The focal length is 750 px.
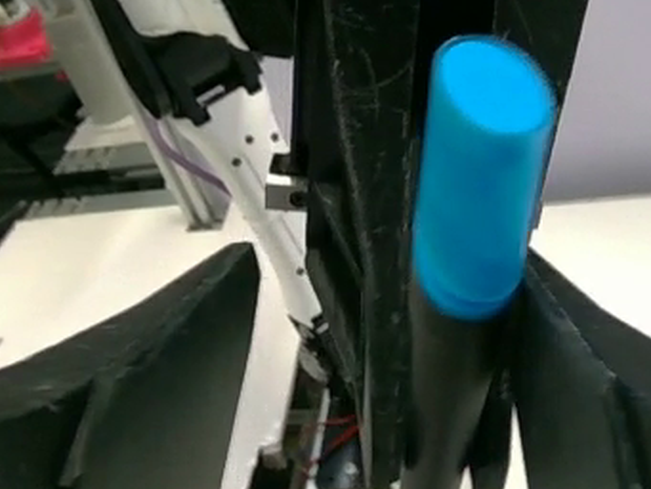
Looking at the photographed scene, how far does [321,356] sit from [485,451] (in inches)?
19.71

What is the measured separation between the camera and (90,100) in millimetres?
1208

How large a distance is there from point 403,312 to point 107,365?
0.245 ft

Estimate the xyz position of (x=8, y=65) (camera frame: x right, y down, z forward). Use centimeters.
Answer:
(-60.2, -34.2, 146.3)

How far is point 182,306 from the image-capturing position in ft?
0.366

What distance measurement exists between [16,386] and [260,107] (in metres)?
0.489

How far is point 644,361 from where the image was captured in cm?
8.5

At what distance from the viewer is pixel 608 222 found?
80.5 centimetres

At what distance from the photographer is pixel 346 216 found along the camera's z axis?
0.614ft

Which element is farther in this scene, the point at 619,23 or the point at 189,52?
the point at 619,23

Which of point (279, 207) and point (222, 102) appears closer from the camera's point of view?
point (279, 207)

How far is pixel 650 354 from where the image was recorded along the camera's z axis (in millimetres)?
89

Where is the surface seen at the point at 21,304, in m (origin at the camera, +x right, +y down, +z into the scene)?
(-0.368, 0.071, 0.967)

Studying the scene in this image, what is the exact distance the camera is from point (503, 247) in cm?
10.7

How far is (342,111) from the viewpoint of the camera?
16.1 cm

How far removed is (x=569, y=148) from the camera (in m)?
0.841

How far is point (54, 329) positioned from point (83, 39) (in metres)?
0.451

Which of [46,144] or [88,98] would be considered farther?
[46,144]

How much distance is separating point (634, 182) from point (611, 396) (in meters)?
0.860

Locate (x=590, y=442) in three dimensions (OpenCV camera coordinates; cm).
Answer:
(2.9, 2.1, 8.1)

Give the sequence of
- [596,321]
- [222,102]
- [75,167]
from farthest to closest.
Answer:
[75,167], [222,102], [596,321]

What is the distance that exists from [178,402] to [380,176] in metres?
0.068

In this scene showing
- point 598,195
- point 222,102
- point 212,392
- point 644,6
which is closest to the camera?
point 212,392
